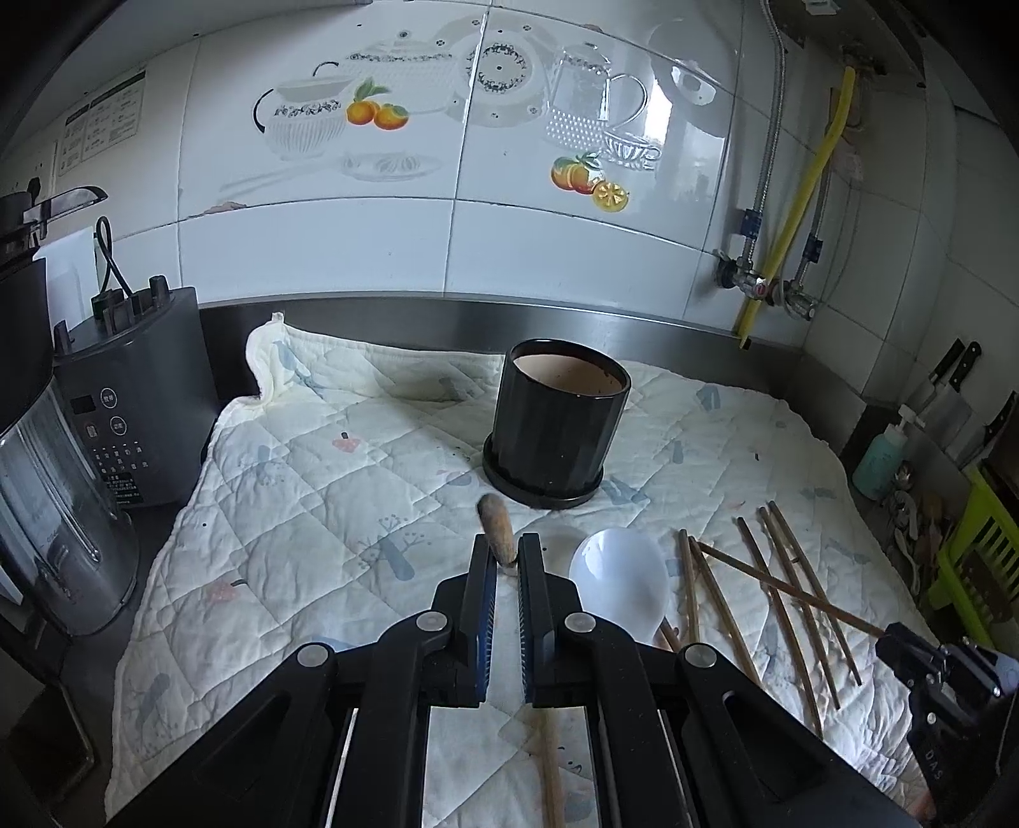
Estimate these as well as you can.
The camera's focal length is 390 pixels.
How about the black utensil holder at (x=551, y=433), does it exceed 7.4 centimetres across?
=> Yep.
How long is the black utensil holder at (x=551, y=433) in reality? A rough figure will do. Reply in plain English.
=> Probably 16 centimetres.
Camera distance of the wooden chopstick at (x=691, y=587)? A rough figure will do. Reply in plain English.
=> The wooden chopstick at (x=691, y=587) sits about 27 centimetres away.
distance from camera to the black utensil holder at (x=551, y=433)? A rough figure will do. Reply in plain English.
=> 30 centimetres or so.
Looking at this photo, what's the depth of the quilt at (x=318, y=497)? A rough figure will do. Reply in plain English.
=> The depth is 29 centimetres.
